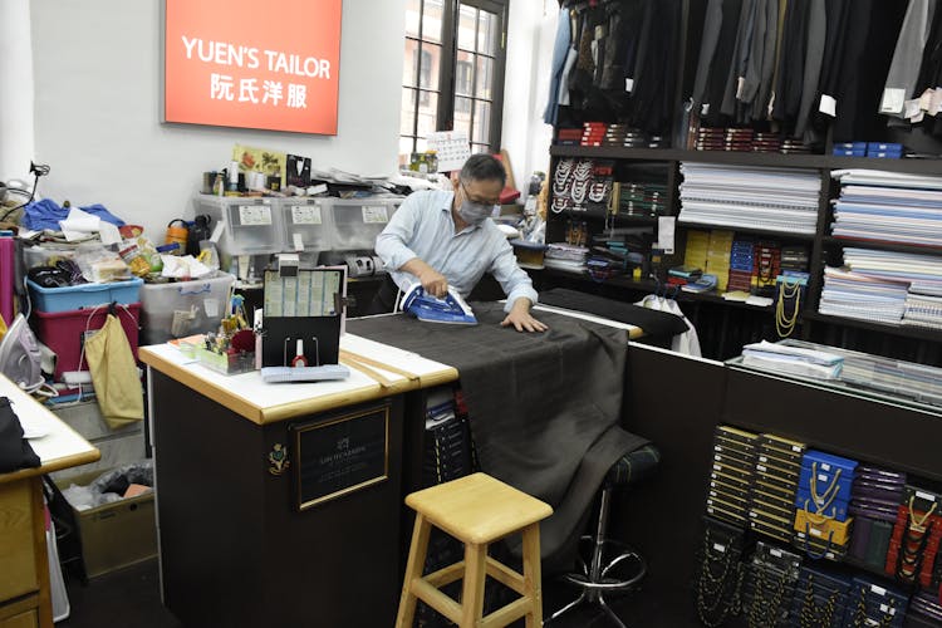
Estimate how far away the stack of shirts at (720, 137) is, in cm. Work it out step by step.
Opposite edges: (695, 139), (753, 139)
True span: about 30.7 cm
Span in the image = 753 - 695 = 58 px
Focal length: about 780 px
Depth = focal length * true span / span in the image = 780 * 30.7 / 58 = 412.9 cm
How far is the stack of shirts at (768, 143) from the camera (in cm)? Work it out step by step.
Opposite edges: (751, 142), (781, 142)
True span: about 15.0 cm
Span in the image = 781 - 751 = 30 px
Depth = focal length * true span / span in the image = 780 * 15.0 / 30 = 390.0 cm
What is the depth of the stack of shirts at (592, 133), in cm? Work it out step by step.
Opposite edges: (582, 134), (606, 134)
True span: about 14.0 cm
Span in the image = 606 - 582 = 24 px
Depth = focal length * true span / span in the image = 780 * 14.0 / 24 = 455.0 cm
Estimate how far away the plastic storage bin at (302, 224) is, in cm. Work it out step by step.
Opposite edges: (305, 197), (305, 252)
True span: about 28.4 cm
Span in the image = 252 - 197 = 55 px
Depth = focal length * true span / span in the image = 780 * 28.4 / 55 = 402.8 cm
